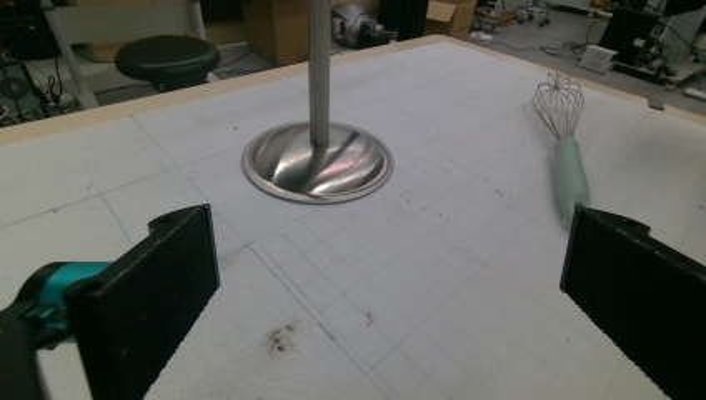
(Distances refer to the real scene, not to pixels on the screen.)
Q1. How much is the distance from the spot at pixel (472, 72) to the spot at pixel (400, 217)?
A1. roughly 39.9 centimetres

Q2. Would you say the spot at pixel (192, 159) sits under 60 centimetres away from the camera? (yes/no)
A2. yes

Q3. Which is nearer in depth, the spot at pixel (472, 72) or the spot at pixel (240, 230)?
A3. the spot at pixel (240, 230)

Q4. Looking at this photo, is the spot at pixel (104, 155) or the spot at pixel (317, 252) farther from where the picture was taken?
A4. the spot at pixel (104, 155)

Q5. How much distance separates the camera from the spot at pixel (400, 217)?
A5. roughly 30.0 centimetres

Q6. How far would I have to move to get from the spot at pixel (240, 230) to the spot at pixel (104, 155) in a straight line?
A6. roughly 16.9 centimetres

